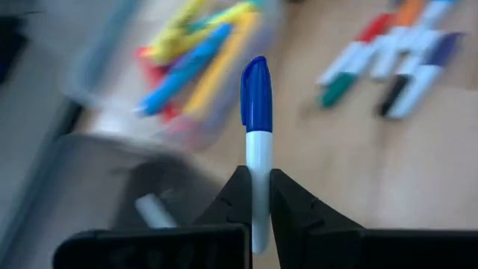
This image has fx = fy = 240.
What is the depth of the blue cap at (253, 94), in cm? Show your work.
Real size ≈ 1.6 cm
Opposite edges: (240, 94), (272, 94)
Size in the image = 272 - 240 = 32 px
Depth = focal length * real size / size in the image = 240 * 1.6 / 32 = 12.0 cm
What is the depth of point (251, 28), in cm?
23.3
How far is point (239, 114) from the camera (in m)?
0.25
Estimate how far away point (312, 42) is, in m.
0.24
